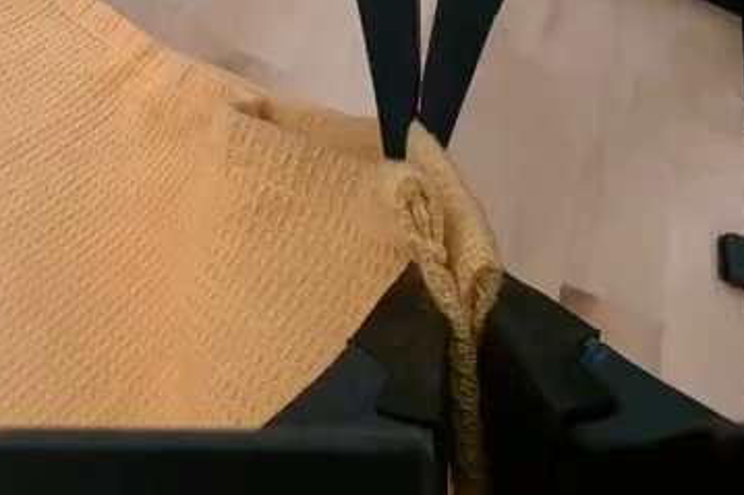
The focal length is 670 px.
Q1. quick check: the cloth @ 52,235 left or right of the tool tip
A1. left

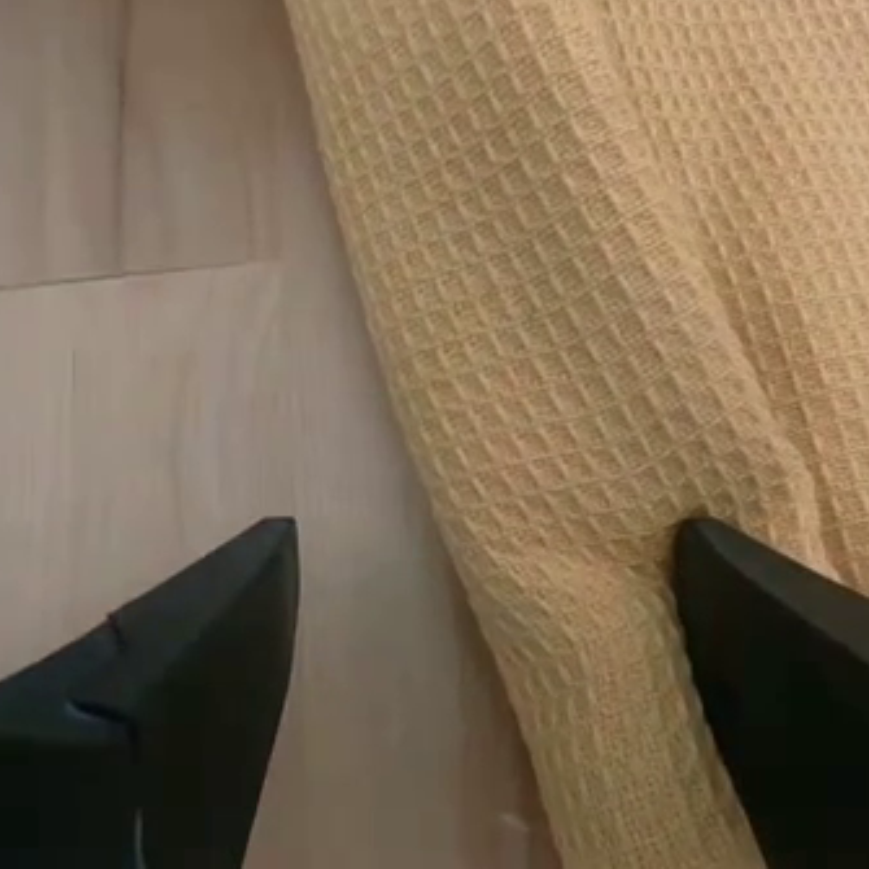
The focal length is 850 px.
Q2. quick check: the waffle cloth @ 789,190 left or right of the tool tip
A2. right

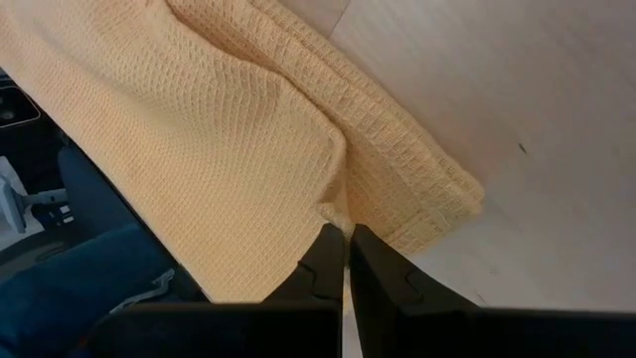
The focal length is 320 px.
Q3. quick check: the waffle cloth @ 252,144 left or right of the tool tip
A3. left

